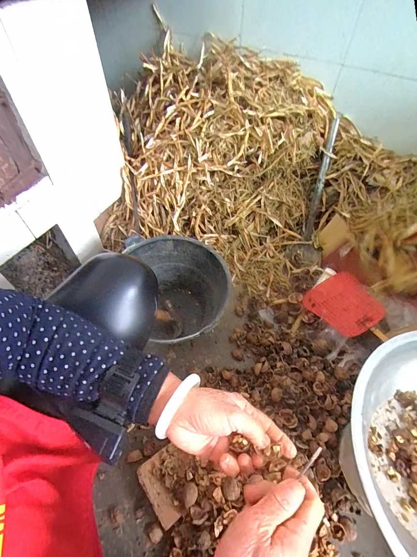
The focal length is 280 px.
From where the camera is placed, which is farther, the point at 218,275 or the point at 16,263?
the point at 16,263

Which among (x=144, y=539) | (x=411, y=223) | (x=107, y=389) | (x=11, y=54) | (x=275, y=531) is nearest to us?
(x=275, y=531)

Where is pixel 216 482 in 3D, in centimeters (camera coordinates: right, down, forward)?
(1.5, 37.6, 50.9)

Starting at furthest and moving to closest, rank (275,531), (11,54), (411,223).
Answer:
1. (411,223)
2. (11,54)
3. (275,531)

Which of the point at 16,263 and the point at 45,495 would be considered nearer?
the point at 45,495

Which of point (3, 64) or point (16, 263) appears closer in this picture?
point (3, 64)

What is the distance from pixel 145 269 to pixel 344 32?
818 millimetres

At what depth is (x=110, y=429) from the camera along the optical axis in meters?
0.291

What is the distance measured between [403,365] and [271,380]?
0.911ft

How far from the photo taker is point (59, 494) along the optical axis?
0.342 m

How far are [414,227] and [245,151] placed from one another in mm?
558

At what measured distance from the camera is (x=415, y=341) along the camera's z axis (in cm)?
45.3

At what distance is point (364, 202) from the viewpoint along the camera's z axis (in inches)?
31.97

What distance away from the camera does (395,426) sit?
18.69 inches

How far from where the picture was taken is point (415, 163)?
810 millimetres

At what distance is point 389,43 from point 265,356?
34.21 inches

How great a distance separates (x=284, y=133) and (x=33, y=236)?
0.737m

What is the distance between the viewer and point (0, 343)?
0.916 feet

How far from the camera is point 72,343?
32.6 cm

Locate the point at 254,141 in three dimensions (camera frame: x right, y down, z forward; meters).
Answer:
(0.136, -0.403, 0.813)

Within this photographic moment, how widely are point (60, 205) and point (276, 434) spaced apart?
743mm

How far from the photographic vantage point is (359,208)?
2.687 ft

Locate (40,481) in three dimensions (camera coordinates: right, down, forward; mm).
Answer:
(-199, 241, 327)
